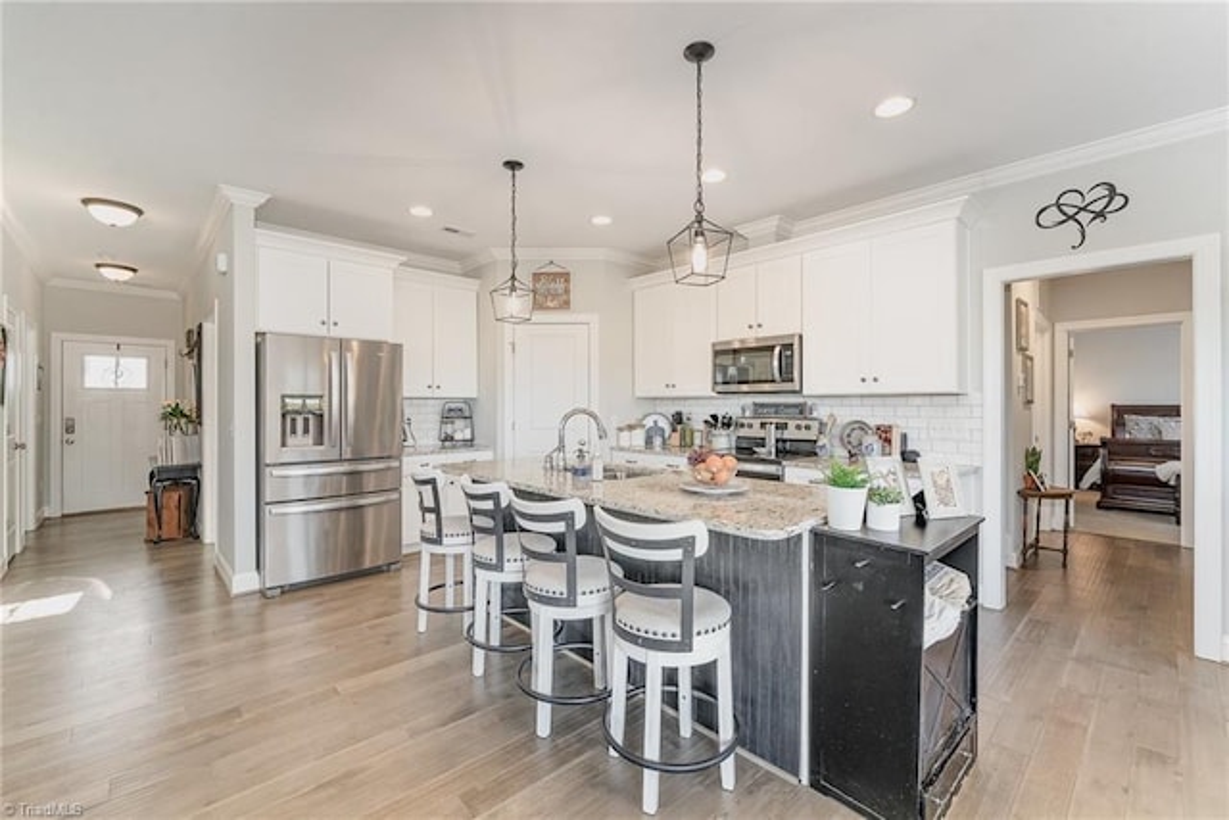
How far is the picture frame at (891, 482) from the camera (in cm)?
194.2
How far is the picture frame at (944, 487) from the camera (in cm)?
197.7
